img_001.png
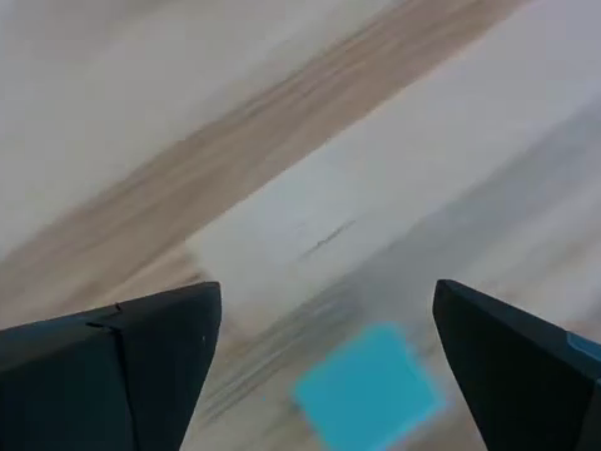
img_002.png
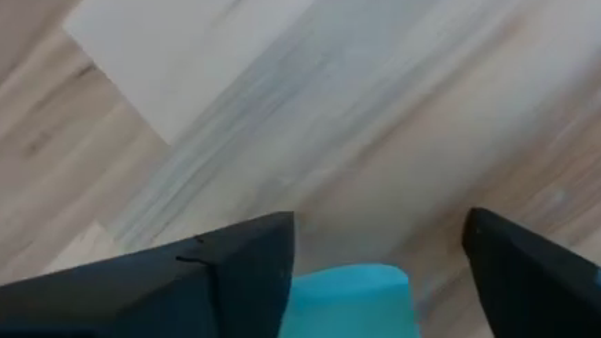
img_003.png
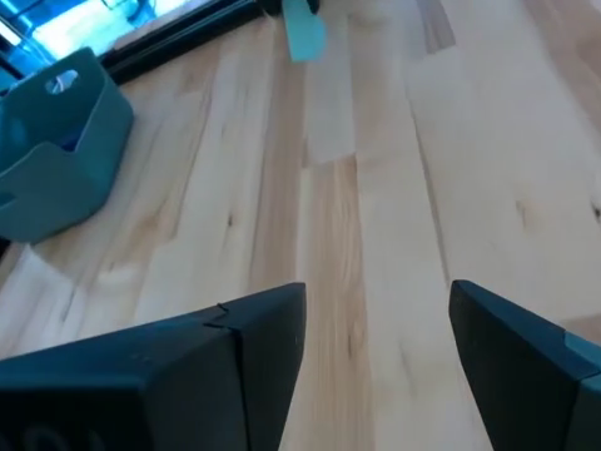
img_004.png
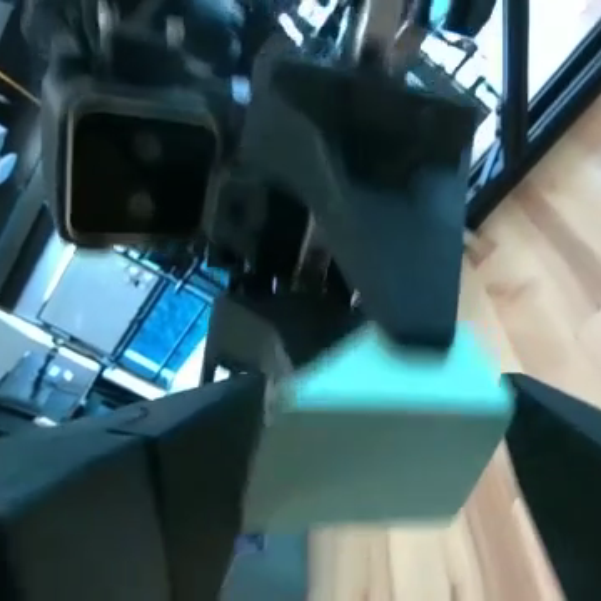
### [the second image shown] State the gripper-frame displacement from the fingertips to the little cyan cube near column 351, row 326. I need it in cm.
1 to the left, 2 down and 1 back

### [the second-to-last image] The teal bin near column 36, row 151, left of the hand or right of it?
left

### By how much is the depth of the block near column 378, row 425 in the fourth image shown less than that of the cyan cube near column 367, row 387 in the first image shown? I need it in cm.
5

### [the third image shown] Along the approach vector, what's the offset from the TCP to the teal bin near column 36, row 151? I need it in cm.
23

